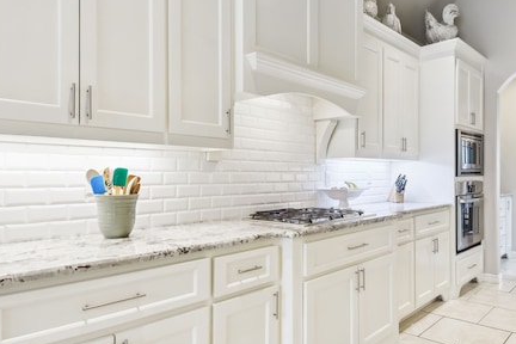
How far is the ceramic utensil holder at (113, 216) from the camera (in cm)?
165.2
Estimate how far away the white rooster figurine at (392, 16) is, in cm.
362.3
